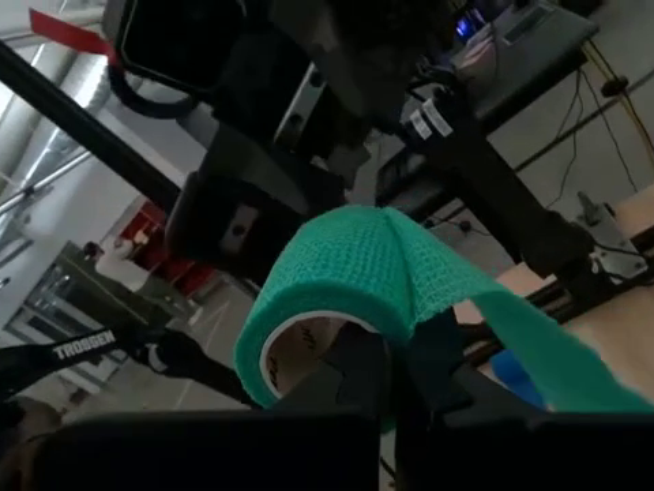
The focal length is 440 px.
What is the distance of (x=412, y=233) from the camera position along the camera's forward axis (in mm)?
122

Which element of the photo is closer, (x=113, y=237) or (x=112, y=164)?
(x=112, y=164)

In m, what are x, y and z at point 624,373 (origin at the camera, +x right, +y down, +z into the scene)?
(0.391, 0.167, 0.556)

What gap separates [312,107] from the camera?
0.194 metres

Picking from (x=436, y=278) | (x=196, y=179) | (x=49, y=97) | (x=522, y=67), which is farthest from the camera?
(x=522, y=67)

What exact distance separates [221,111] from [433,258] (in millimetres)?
130

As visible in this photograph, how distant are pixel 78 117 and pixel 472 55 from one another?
1.039 metres

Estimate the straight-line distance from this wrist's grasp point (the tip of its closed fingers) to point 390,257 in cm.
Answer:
1.6

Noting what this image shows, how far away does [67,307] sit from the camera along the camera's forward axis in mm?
4993

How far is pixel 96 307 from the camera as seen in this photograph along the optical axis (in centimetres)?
505.5

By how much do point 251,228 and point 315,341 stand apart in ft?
0.381

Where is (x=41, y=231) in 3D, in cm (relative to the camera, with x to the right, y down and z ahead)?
(-306.0, -15.2, 478.3)

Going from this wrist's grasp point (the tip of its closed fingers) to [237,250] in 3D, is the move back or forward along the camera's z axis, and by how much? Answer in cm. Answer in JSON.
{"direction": "forward", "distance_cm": 10.1}

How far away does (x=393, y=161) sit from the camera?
113.6 cm

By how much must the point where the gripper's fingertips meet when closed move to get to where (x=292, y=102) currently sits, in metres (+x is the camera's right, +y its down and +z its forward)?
(-0.030, -0.082, 0.086)

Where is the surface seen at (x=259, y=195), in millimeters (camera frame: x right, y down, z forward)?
(-30, -22, 197)

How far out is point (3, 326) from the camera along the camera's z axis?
4945 mm

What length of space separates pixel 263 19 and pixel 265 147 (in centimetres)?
5.4

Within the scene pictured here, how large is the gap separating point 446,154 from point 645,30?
292.5 centimetres

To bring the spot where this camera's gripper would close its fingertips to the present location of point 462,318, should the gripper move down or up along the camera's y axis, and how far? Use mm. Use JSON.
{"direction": "down", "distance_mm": 125}

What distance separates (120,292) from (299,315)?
549.7 centimetres

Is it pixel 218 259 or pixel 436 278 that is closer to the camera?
pixel 436 278

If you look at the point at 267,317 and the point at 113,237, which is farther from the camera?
the point at 113,237

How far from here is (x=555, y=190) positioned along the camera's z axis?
218.2 centimetres

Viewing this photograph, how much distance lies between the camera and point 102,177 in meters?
4.673

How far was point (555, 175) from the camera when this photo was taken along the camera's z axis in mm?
2260

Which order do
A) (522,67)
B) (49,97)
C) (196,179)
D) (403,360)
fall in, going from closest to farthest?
1. (403,360)
2. (196,179)
3. (49,97)
4. (522,67)
